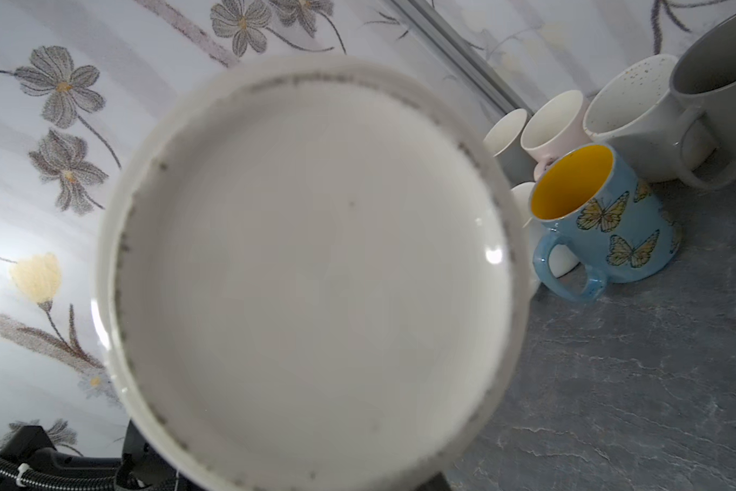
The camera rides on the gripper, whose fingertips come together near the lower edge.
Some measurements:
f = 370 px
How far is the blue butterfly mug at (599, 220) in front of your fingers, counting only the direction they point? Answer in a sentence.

The blue butterfly mug at (599, 220) lies ahead of the gripper tips, along the gripper axis, by 24.7 cm.

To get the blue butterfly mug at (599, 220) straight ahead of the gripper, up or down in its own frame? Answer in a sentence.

In the gripper's frame, the vertical direction toward the blue butterfly mug at (599, 220) is down.

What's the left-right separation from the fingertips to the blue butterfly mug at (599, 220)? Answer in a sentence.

Seen from the wrist camera, the blue butterfly mug at (599, 220) is offset from the fingertips by 23.0 cm right.

